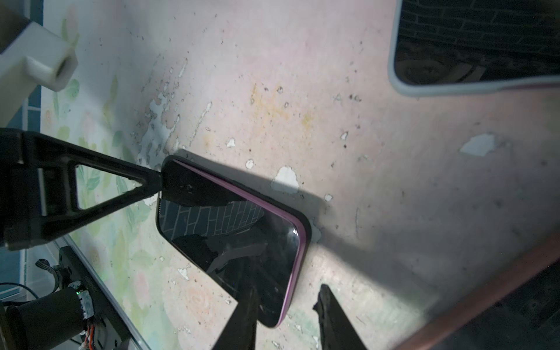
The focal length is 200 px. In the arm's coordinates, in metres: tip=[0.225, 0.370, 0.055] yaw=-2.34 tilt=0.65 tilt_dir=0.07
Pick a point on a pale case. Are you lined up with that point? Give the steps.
Pale case: pixel (485, 45)
Where the gripper would land, going straight down: (313, 261)
Gap right in the picture ≈ 0.077 m
Gap up in the picture ≈ 0.103 m
Picture right, in the arm's axes = (cos(yaw), sin(yaw)) = (cos(-2.34), sin(-2.34)) = (-0.696, -0.718)
Picture up, in the arm's axes = (-sin(yaw), cos(yaw)) = (0.718, -0.696)
Move = gap right · picture right + gap up · picture up = 0.077 · (-0.696, -0.718) + 0.103 · (0.718, -0.696) = (0.020, -0.127) m
Target = tip + move = (0.225, 0.370) + (0.020, -0.127) = (0.245, 0.243) m
Distance to move = √(0.020² + (-0.127)²) = 0.129 m
Lined up (within 0.02 m)? 0.129 ≥ 0.02, so no
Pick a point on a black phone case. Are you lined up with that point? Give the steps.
Black phone case: pixel (305, 222)
Where the gripper would land, going straight down: (313, 261)
Gap right in the picture ≈ -0.003 m
Gap up in the picture ≈ 0.025 m
Picture right, in the arm's axes = (cos(yaw), sin(yaw)) = (cos(-2.34), sin(-2.34)) = (-0.696, -0.718)
Picture up, in the arm's axes = (-sin(yaw), cos(yaw)) = (0.718, -0.696)
Move = gap right · picture right + gap up · picture up = -0.003 · (-0.696, -0.718) + 0.025 · (0.718, -0.696) = (0.020, -0.015) m
Target = tip + move = (0.225, 0.370) + (0.020, -0.015) = (0.245, 0.355) m
Distance to move = √(0.020² + (-0.015)²) = 0.025 m
Lined up (within 0.02 m)? 0.025 ≥ 0.02, so no
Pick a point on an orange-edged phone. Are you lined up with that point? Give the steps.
Orange-edged phone: pixel (518, 308)
Where the gripper would land, going straight down: (313, 261)
Gap right in the picture ≈ 0.092 m
Gap up in the picture ≈ 0.003 m
Picture right, in the arm's axes = (cos(yaw), sin(yaw)) = (cos(-2.34), sin(-2.34)) = (-0.696, -0.718)
Picture up, in the arm's axes = (-sin(yaw), cos(yaw)) = (0.718, -0.696)
Move = gap right · picture right + gap up · picture up = 0.092 · (-0.696, -0.718) + 0.003 · (0.718, -0.696) = (-0.062, -0.068) m
Target = tip + move = (0.225, 0.370) + (-0.062, -0.068) = (0.163, 0.302) m
Distance to move = √((-0.062)² + (-0.068)²) = 0.092 m
Lined up (within 0.02 m)? 0.092 ≥ 0.02, so no
